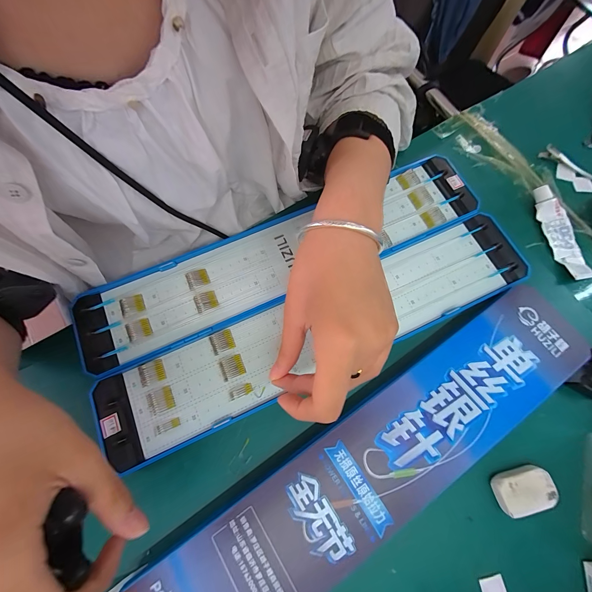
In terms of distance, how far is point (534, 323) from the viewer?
264 mm

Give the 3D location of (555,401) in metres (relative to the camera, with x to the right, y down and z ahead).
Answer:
(0.265, 0.107, 0.281)

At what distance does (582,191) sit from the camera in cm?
34.2

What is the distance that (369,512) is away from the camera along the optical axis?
216mm

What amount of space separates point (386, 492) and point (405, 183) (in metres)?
0.319

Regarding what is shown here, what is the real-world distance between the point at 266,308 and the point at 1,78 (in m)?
0.228

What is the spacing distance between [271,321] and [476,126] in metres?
0.372

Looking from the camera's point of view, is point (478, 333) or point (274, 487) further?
point (478, 333)

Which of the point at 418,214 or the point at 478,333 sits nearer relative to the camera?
the point at 478,333

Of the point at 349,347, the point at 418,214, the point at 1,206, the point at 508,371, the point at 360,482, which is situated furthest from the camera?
the point at 418,214

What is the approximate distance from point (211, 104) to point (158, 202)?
0.314 feet

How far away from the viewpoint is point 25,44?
0.517 feet

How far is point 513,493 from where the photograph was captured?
0.231 m

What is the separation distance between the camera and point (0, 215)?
0.614 feet

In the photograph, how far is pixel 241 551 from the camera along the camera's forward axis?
209 millimetres

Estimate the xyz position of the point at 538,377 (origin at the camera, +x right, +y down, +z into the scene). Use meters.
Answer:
(0.219, 0.074, 0.249)

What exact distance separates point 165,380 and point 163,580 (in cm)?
14.5

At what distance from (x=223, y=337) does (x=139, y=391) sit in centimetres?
9.2

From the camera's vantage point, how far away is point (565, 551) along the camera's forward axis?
0.765ft

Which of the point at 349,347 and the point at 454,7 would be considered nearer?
the point at 349,347

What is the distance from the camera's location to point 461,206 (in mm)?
321

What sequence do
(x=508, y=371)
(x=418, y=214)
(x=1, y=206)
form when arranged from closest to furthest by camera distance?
(x=1, y=206), (x=508, y=371), (x=418, y=214)

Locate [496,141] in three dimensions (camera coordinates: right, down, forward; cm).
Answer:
(25.9, -20.0, 35.6)
